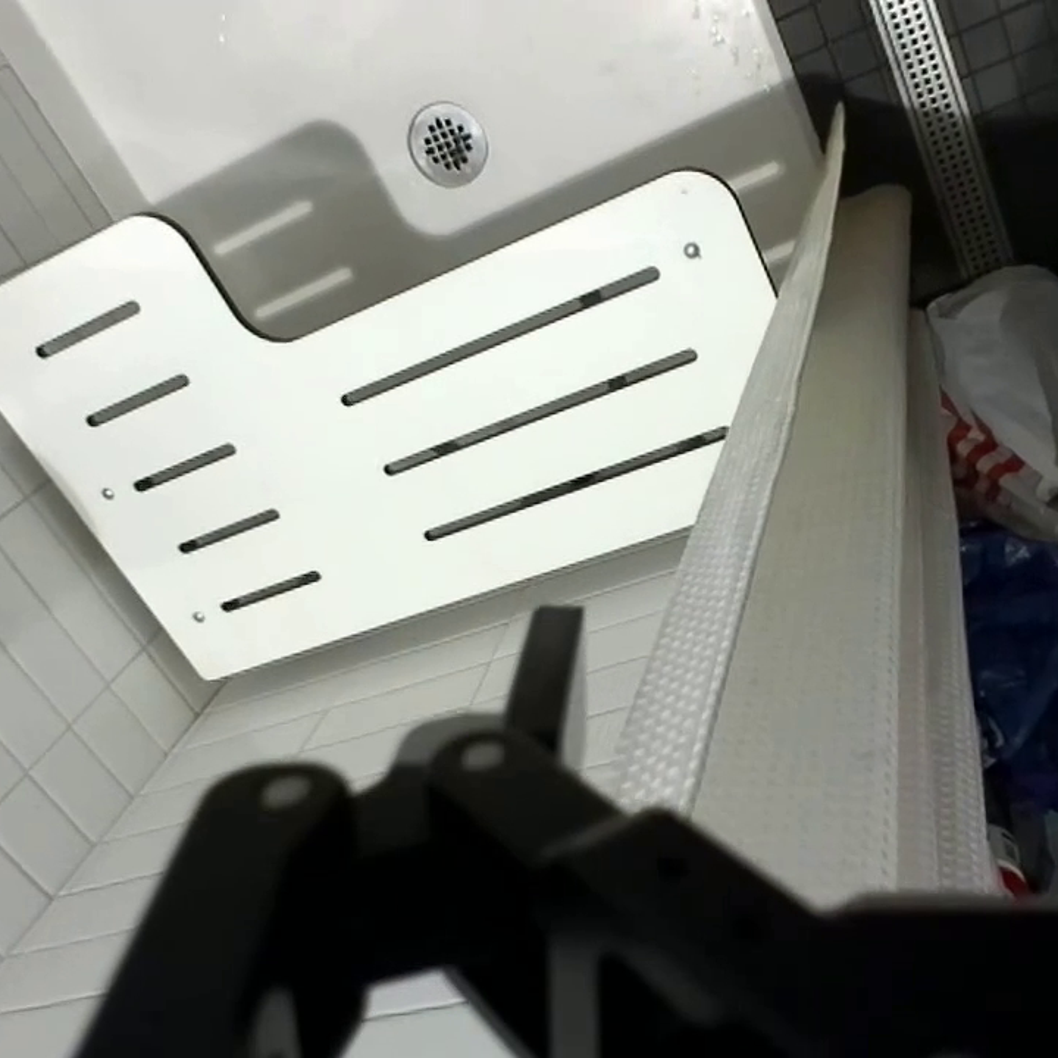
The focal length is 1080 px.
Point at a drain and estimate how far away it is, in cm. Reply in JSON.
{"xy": [447, 144], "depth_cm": 155.1}
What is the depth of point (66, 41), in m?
1.531
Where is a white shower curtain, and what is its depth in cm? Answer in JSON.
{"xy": [804, 617], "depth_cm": 55.7}
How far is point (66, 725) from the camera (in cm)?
128.7
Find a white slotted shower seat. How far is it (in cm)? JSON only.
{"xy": [343, 428], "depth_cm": 121.3}
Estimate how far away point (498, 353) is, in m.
1.133
